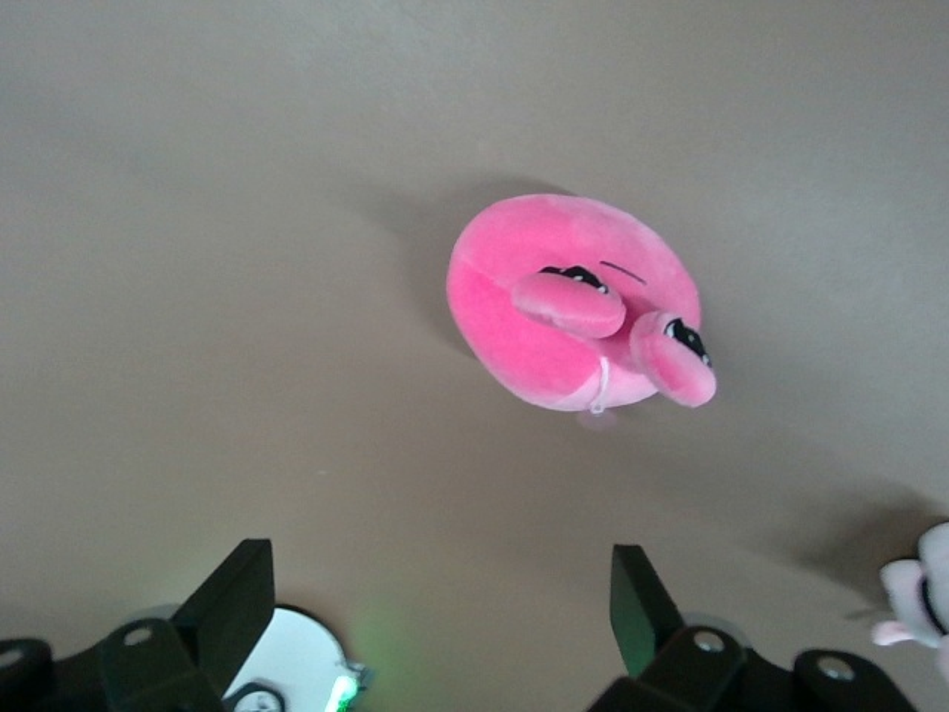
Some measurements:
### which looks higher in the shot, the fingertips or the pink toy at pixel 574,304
The pink toy at pixel 574,304.

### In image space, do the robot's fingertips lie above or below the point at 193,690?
Above.

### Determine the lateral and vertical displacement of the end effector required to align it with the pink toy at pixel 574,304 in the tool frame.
6.0 centimeters right; 8.0 centimeters up.

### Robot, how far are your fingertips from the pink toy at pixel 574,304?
17.5 centimeters.

